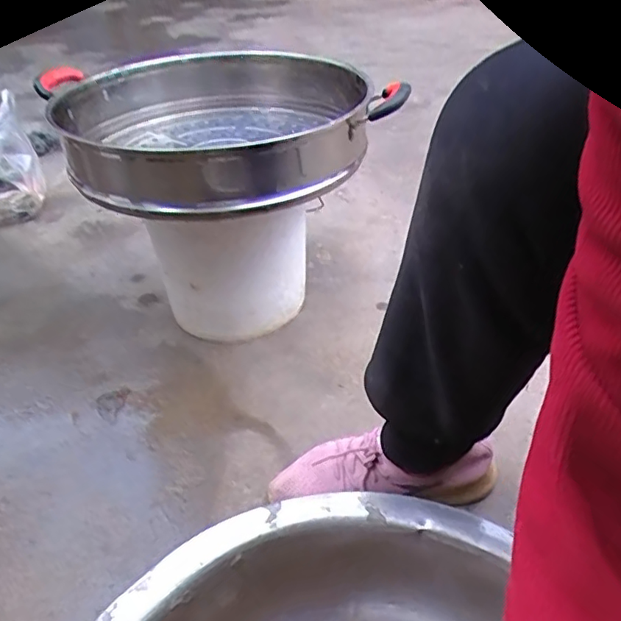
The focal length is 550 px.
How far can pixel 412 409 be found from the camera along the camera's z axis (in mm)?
477

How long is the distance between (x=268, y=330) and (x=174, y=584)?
0.477m

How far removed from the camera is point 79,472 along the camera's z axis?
2.217 ft

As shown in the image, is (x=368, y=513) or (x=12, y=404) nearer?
(x=368, y=513)

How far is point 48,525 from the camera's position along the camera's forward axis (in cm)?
61.8

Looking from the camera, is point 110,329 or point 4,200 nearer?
point 110,329

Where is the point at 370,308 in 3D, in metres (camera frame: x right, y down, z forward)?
(0.095, -0.003, 0.878)

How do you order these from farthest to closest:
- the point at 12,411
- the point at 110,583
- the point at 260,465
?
the point at 12,411 > the point at 260,465 > the point at 110,583

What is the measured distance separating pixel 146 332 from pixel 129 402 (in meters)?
0.141

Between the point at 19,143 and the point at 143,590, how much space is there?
3.596 feet

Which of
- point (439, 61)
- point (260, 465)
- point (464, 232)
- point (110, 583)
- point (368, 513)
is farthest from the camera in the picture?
point (439, 61)

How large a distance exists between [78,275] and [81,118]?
31.5 centimetres

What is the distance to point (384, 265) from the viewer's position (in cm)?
94.0

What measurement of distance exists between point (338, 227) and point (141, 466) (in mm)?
644

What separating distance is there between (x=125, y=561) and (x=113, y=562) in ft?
0.038

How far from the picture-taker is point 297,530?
0.459 meters

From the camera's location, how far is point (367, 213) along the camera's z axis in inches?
45.30

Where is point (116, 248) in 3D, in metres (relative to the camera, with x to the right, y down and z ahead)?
(-0.384, -0.123, 1.096)

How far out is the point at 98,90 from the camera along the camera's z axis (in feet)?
2.610

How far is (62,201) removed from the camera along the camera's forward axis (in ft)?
4.081

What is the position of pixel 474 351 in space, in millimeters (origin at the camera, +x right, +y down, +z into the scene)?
(110, 28, 373)

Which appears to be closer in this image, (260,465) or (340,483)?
(340,483)

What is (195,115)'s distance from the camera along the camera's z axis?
86.0 cm
